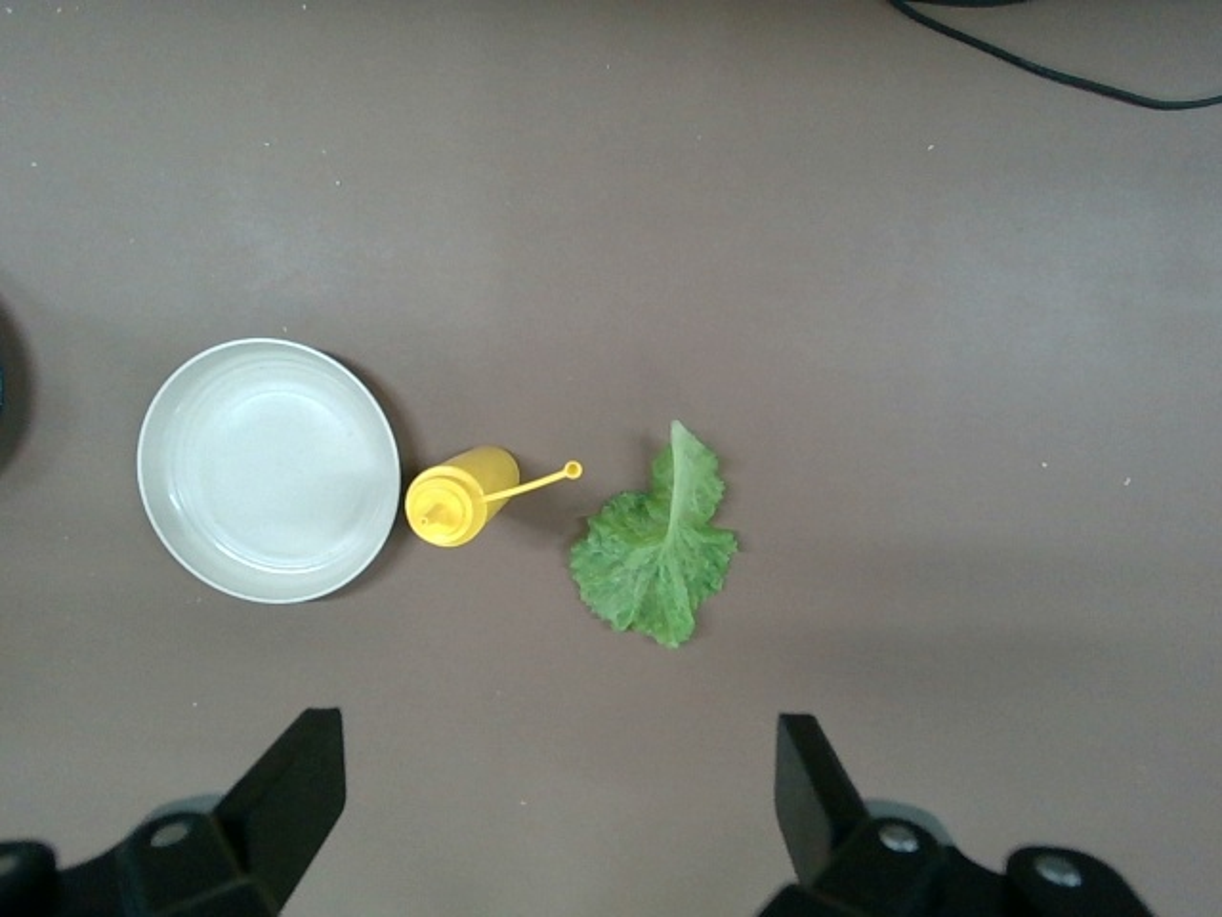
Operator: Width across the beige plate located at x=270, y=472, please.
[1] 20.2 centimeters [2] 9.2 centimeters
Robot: 1
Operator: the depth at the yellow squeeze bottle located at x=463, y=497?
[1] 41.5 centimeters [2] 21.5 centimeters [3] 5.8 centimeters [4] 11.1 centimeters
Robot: 1
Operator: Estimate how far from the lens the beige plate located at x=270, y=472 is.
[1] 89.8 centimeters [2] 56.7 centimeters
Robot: 2
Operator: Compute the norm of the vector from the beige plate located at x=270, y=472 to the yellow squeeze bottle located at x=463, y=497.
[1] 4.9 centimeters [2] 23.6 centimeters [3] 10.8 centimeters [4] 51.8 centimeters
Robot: 2
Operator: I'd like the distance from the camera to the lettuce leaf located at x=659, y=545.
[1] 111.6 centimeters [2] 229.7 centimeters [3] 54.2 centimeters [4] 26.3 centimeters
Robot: 3
